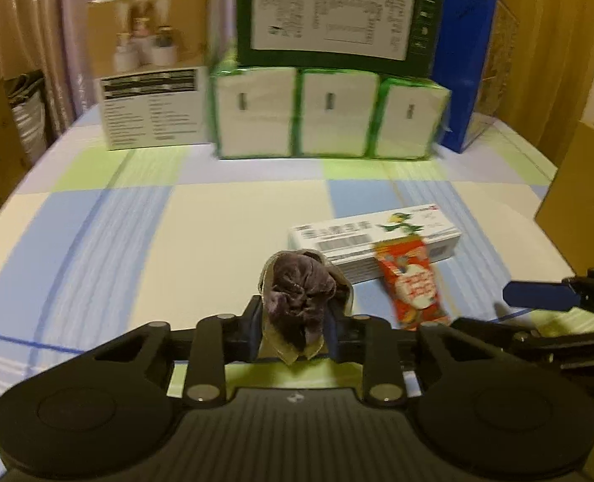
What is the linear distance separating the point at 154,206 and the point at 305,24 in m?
0.210

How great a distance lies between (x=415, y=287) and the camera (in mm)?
183

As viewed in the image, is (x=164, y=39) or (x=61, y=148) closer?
(x=164, y=39)

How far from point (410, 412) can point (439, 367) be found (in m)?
0.017

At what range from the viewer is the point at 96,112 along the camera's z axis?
40.1 centimetres

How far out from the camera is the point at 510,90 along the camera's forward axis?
521 mm

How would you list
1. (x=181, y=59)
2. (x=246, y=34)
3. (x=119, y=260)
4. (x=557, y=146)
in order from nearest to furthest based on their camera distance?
(x=119, y=260) → (x=246, y=34) → (x=181, y=59) → (x=557, y=146)

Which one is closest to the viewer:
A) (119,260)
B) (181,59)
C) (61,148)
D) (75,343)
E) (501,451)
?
(501,451)

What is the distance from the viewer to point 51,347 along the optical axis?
0.486 feet

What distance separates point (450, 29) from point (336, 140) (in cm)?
21.2

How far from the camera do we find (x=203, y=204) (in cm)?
25.7

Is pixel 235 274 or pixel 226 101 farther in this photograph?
pixel 226 101

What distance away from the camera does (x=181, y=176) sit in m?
0.285

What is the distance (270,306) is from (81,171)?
0.290m

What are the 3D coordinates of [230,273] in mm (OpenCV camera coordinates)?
(-45, 22, 209)

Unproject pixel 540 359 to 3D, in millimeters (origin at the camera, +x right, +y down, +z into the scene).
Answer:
(96, 48, 89)

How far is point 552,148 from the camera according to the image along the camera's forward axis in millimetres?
669

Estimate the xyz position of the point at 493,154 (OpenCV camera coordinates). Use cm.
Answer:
(29.2, -12.5, 38.7)

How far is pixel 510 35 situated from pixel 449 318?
467mm

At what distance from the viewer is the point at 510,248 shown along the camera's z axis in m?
0.244

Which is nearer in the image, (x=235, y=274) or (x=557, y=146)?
(x=235, y=274)

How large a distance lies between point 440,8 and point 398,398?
1.087ft

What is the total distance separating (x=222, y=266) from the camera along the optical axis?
8.34 inches
